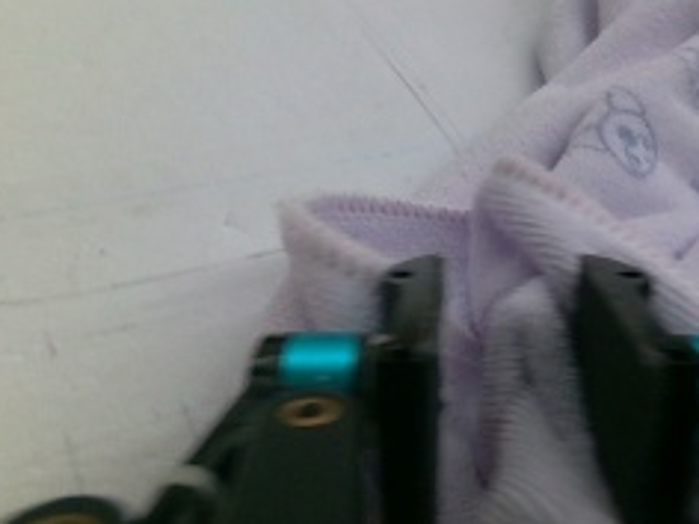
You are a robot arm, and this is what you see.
camera depth of the spot at (629, 190) - 16.0 centimeters.
farther from camera (the spot at (279, 256) vs the spot at (496, 445)) - The spot at (279, 256).
the spot at (333, 241)/the spot at (342, 48) farther from lens - The spot at (342, 48).
extra depth of the spot at (57, 356) over the spot at (484, 457) - 2.2 centimeters.
measured distance the spot at (342, 48) to the spot at (333, 241) - 12.8 centimeters.
3D dist the spot at (484, 457) to the spot at (496, 445) - 0.6 centimeters.
